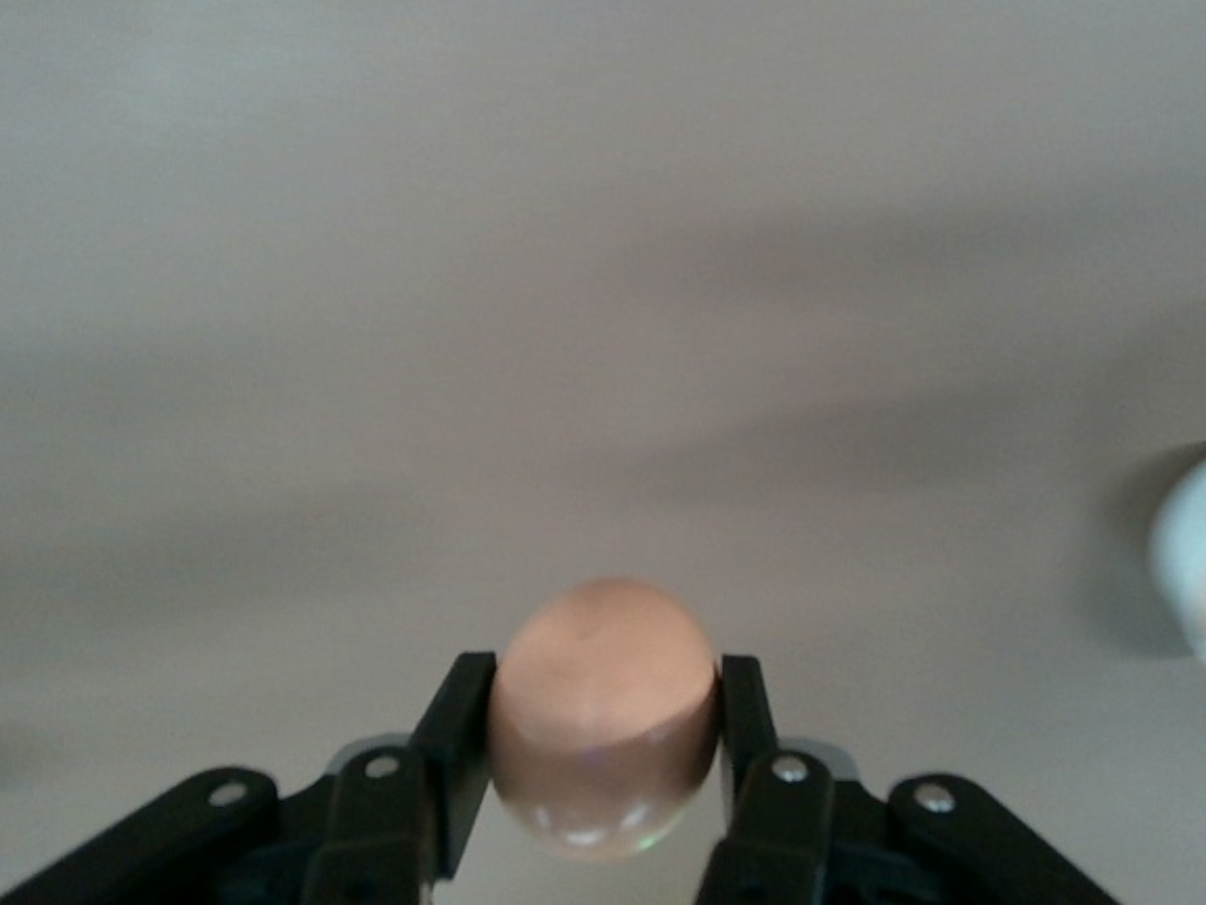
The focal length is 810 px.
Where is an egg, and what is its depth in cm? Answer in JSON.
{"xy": [601, 711], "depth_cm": 13.3}
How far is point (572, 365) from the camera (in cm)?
33.7
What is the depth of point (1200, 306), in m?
0.348
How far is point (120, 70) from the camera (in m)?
0.290
